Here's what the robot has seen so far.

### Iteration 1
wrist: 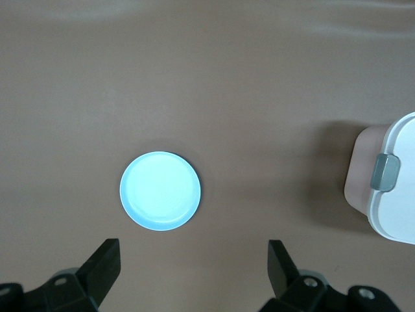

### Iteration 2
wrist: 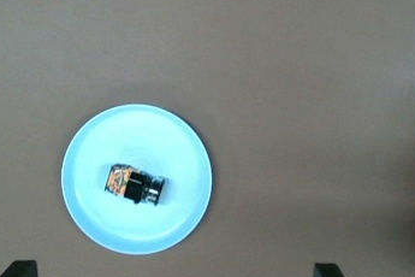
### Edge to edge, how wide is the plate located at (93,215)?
0.189 m, roughly.

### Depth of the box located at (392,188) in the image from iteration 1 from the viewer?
Looks like 0.441 m.

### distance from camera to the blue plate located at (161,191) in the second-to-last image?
Roughly 0.594 m.

